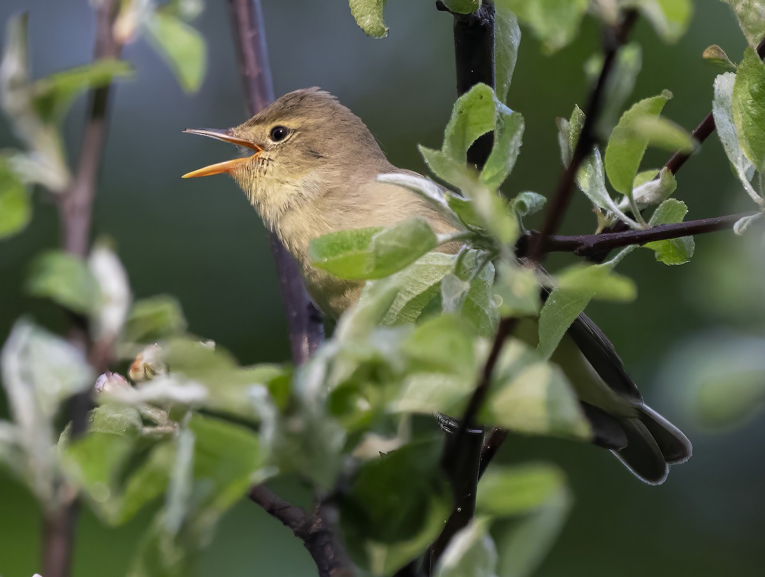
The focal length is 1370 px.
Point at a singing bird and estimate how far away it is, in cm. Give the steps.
Location: (347, 195)
Endpoints: (187, 130), (684, 459)
Apparent size = √((684 − 187)² + (459 − 130)²) = 596 px
Physical size ≈ 12.8 cm
Depth = focal length × physical size / apparent size = 1370 × 12.8 / 596 = 29.4 cm
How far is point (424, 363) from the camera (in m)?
0.130
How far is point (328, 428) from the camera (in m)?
0.133
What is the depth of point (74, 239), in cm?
13.0
